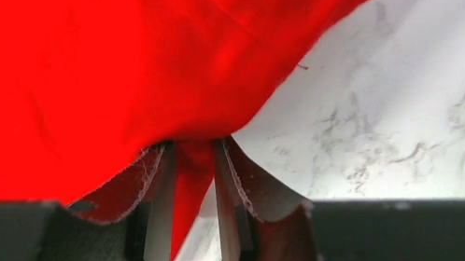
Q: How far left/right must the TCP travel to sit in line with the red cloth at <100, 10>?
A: 3.4 centimeters left
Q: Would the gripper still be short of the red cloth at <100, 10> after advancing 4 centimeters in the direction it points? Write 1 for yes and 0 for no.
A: 0
